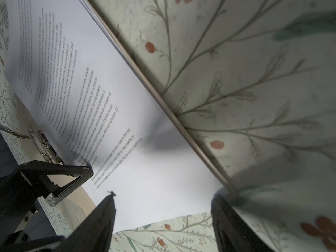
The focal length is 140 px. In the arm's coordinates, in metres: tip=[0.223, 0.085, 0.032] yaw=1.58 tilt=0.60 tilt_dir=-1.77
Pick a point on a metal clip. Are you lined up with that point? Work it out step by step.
Metal clip: at (41, 140)
Where the gripper would land if it went straight down: (178, 182)
Error right in the image ≈ -0.283 m
Error up in the image ≈ -0.039 m, ignoring height (the point only appears above the landing spot because of the viewpoint)
Image right, in the arm's axes = (cos(yaw), sin(yaw)) = (cos(1.58), sin(1.58)) = (-0.009, 1.000)
Image up, in the arm's axes = (-sin(yaw), cos(yaw)) = (-1.000, -0.009)
Move = error right × image right + error up × image up = -0.283 × (-0.009, 1.000) + (-0.039) × (-1.000, -0.009) = (0.042, -0.283) m
Target = tip + move = (0.223, 0.085) + (0.042, -0.283) = (0.265, -0.198) m
Distance to move = √(0.042² + (-0.283)²) = 0.286 m
Lined up (within 0.02 m)? 0.286 ≥ 0.02, so no
